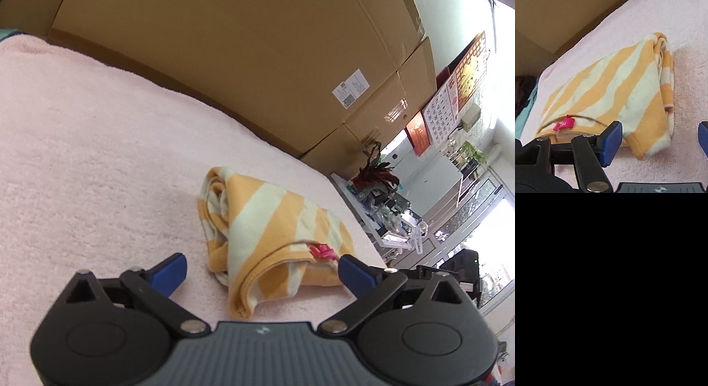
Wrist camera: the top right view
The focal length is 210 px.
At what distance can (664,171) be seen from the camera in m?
0.18

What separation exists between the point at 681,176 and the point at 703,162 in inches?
0.94

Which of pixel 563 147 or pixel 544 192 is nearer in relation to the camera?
pixel 544 192

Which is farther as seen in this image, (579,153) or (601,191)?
(579,153)

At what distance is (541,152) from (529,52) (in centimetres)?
70.0

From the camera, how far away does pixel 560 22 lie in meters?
0.53

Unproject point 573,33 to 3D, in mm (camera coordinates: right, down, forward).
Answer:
(-110, -167, 560)

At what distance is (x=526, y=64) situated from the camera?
30.36 inches

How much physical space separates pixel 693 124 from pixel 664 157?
0.138ft

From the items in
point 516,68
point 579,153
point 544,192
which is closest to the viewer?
point 544,192

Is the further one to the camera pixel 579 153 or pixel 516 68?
pixel 516 68

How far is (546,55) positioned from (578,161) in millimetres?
649

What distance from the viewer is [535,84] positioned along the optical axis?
2.795 ft

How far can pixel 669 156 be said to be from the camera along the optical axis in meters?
0.19

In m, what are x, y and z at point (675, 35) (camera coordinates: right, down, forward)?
(0.092, -0.090, 0.290)

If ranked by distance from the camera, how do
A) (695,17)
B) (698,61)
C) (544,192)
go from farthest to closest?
(695,17) → (698,61) → (544,192)

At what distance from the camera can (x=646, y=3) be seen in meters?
0.43

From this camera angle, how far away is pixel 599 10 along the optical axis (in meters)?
0.48

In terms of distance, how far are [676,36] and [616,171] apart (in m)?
0.20

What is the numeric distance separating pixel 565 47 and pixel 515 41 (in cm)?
22.2

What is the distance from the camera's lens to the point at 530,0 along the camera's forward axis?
1.614ft

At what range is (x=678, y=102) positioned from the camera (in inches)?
8.53

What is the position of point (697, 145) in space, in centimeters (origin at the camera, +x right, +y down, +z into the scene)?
(7.4, 4.5, 17.2)
